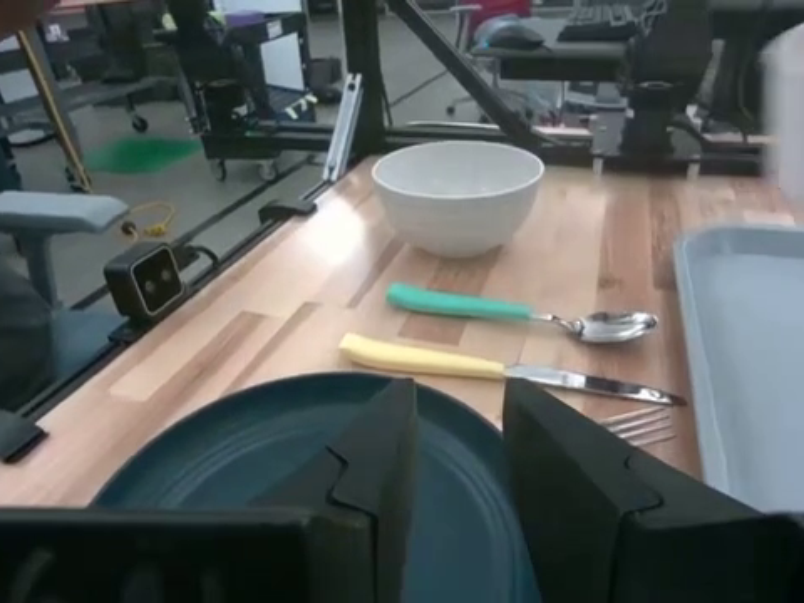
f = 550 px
### in the cam frame, jaws up or down toward the dark navy round plate near [231, 449]
Go down to aim at the dark navy round plate near [231, 449].

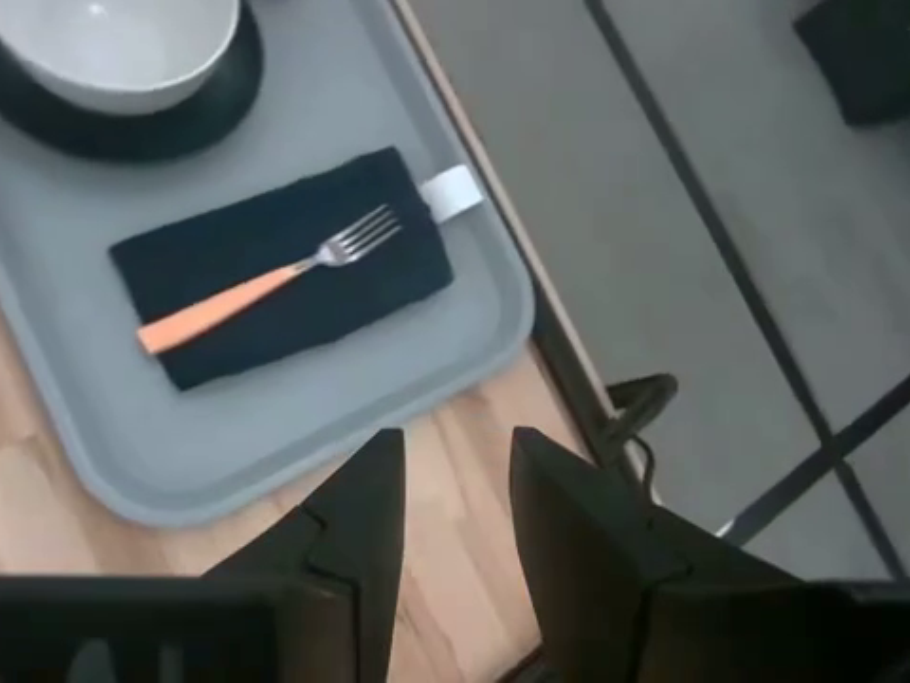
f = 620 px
### in the cam frame, jaws up or down toward the dark navy round plate near [158, 135]
Go up to aim at the dark navy round plate near [158, 135].

